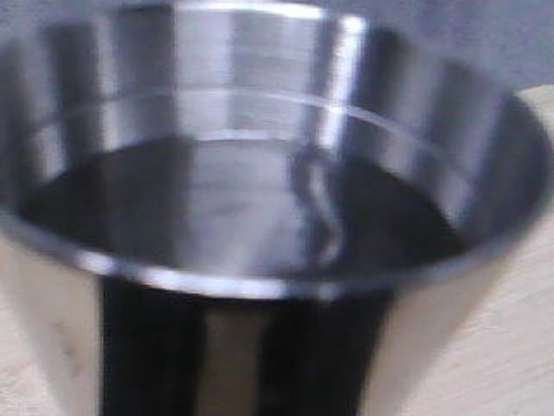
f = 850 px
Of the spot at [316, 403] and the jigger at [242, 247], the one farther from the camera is the jigger at [242, 247].
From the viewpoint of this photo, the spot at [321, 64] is 9.3 centimetres away.
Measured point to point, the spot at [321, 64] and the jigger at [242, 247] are 2.2 centimetres apart.
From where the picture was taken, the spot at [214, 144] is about 9.6 centimetres away.
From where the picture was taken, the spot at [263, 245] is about 9.3 centimetres away.
